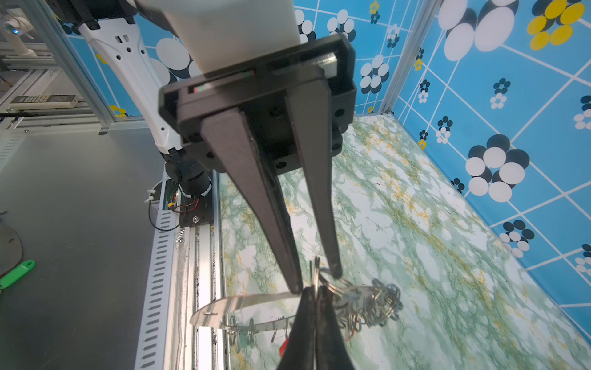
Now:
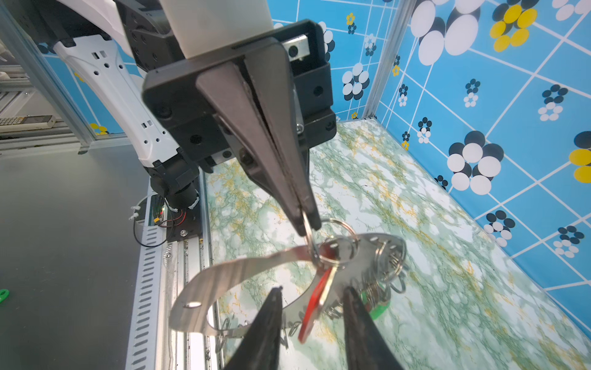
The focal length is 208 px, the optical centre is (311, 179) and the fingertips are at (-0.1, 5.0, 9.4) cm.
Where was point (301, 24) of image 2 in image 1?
[331, 42]
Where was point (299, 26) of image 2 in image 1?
[329, 43]
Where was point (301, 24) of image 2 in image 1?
[332, 42]
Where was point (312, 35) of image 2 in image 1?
[342, 55]
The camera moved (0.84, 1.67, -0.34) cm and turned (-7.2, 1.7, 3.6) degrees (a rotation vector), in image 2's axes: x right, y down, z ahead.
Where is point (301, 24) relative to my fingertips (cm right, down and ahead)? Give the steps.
Same point in image 1: (331, 42)
Lens distortion: small, but non-square pixels can throw off triangulation
Estimated depth ≈ 12.2 cm
Right of the camera ≈ -0.7 cm
Down from the camera ≈ -8.5 cm
From the fingertips = (right, down, depth) - fingertips = (-0.7, -8.5, 12.2) - (-0.1, 5.0, 9.4) = (-0.6, -13.5, 2.8) cm
Between the fingers? no
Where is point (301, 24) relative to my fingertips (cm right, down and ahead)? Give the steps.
Same point in image 1: (332, 42)
Lens distortion: small, but non-square pixels can throw off triangulation
Estimated depth ≈ 12.2 cm
Right of the camera ≈ -0.6 cm
Down from the camera ≈ -8.5 cm
From the fingertips = (right, down, depth) - fingertips = (-0.6, -8.5, 12.2) - (-0.1, 5.0, 9.4) = (-0.5, -13.5, 2.8) cm
Between the fingers? no
